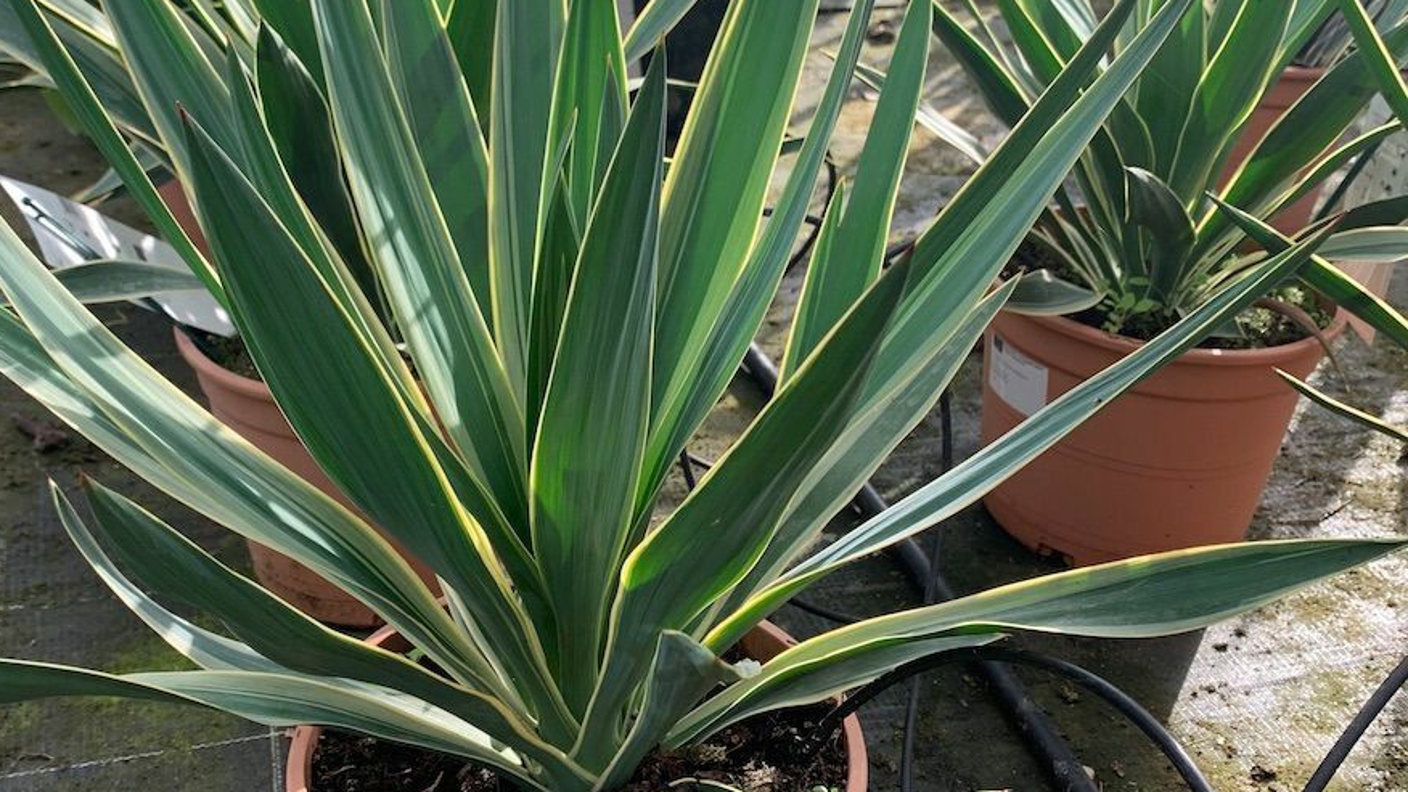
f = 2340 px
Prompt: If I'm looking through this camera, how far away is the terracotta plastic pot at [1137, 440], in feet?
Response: ~5.4 ft

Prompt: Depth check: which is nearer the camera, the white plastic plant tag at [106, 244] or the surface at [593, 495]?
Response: the surface at [593, 495]

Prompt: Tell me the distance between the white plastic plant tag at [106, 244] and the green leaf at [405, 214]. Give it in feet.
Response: ~1.6 ft

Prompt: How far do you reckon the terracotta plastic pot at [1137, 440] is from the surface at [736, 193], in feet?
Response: ~2.0 ft

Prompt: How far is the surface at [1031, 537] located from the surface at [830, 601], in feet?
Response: ~0.5 ft

